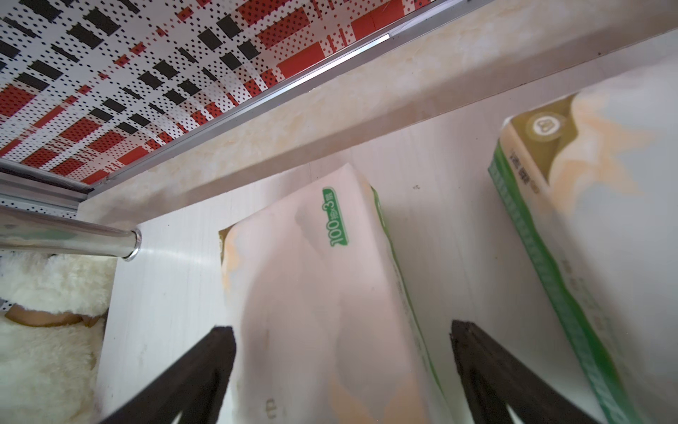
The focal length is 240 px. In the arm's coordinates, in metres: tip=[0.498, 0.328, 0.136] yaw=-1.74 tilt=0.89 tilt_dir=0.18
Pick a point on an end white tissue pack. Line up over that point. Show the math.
End white tissue pack: at (333, 361)
Where the gripper would land: (341, 344)
Error right in the picture ≈ 0.000 m
Error up in the picture ≈ -0.004 m
Picture right, in the arm's axes = (cos(yaw), sin(yaw)) = (cos(-1.74), sin(-1.74)) = (-0.168, -0.986)
Picture up, in the arm's axes = (-sin(yaw), cos(yaw)) = (0.986, -0.168)
Move = error right * picture right + error up * picture up = 0.000 * (-0.168, -0.986) + (-0.004) * (0.986, -0.168) = (-0.004, 0.001) m
Goal = tip + move = (0.498, 0.328) + (-0.004, 0.001) = (0.494, 0.329) m
Length of the move = sqrt((-0.004)^2 + 0.001^2) = 0.004 m
Lined up before moving (within 0.02 m)? 0.004 < 0.02, so yes
